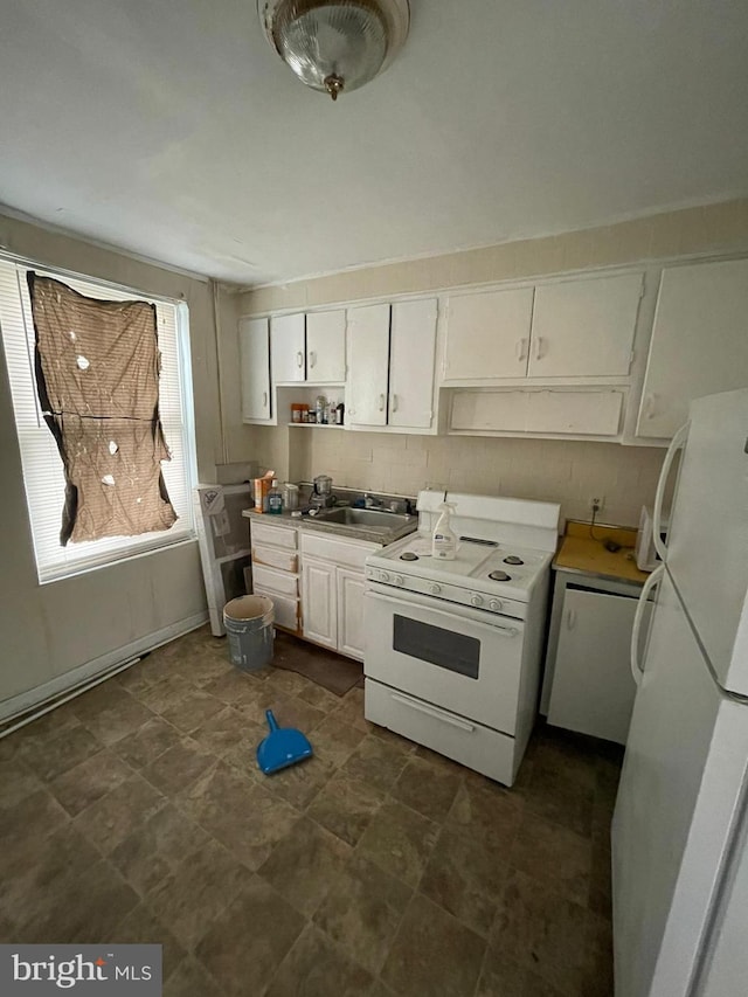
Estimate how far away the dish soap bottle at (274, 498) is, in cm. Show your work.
Edges: (276, 478), (274, 514)
Real span: about 27.0 cm
Span in pixels = sqrt((276 - 274)^2 + (514 - 478)^2) = 36 px
Focal length: about 400 px
Depth = focal length * real span / span in pixels = 400 * 27.0 / 36 = 300.0 cm
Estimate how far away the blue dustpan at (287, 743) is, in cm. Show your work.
Edges: (270, 710), (270, 775)
Real span: about 32.2 cm
Span in pixels = 775 - 710 = 65 px
Depth = focal length * real span / span in pixels = 400 * 32.2 / 65 = 198.2 cm
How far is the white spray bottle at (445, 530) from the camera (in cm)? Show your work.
Edges: (445, 499), (445, 559)
Real span: about 30.8 cm
Span in pixels = 559 - 499 = 60 px
Depth = focal length * real span / span in pixels = 400 * 30.8 / 60 = 205.3 cm
